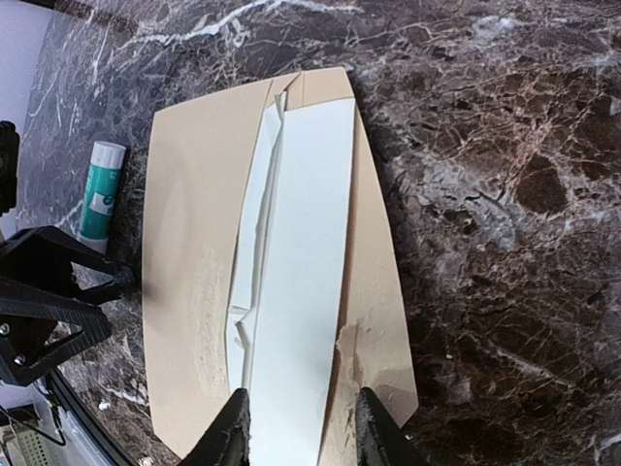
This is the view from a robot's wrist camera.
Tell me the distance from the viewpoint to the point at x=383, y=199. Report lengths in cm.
Its depth is about 10.7 cm.
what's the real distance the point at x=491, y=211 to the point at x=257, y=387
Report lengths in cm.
They're about 11.4 cm apart.
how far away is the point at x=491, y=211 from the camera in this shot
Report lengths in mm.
Maybe 88 mm.
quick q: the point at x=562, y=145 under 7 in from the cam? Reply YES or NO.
YES
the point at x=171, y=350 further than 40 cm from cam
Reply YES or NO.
NO
